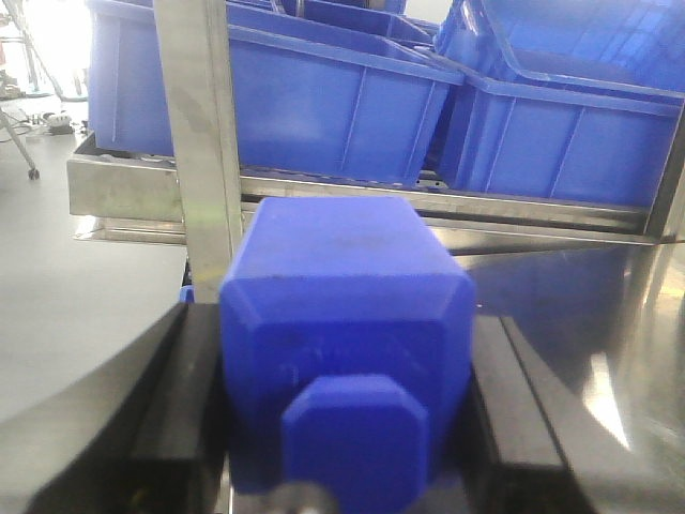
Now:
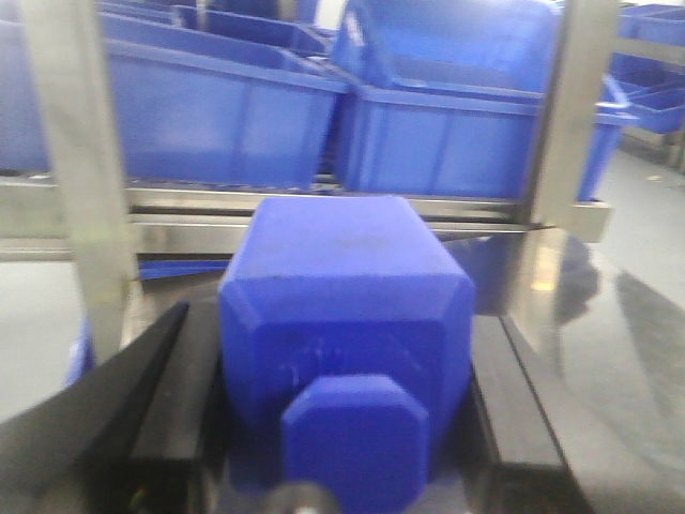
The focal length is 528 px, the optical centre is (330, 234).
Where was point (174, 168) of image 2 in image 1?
[281, 157]
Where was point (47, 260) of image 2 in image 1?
[158, 242]
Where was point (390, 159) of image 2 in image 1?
[504, 156]
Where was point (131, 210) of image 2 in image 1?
[241, 198]
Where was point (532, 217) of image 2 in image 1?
[664, 229]
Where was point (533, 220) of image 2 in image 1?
[664, 232]
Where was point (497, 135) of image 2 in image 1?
[626, 135]
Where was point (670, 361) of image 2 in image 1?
out of view
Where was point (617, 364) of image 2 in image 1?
out of view
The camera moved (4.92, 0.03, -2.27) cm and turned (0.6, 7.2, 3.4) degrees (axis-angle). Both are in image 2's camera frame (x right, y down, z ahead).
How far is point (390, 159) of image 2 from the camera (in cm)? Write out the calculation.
In image 1: (504, 156)
Lens distortion: small
With the camera's turn undone = (504, 156) rotated by (-0.6, -7.2, -3.4) degrees = (428, 156)
Disparity in x = 428 - 390 = 38 px
Pixels from centre = 428 - 330 = 98 px
Depth = (focal length · move right - pixels from centre · move ahead) / disparity = (528 · 4.92 - 98 · (-2.27)) / 38 = (2597.76 - (-222.46)) / 38 = 2820.22 / 38 = 74.2 cm
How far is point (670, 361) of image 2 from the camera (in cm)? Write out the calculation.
In image 1: out of view, so can't triangulate
Depth ≈ 52.0 cm
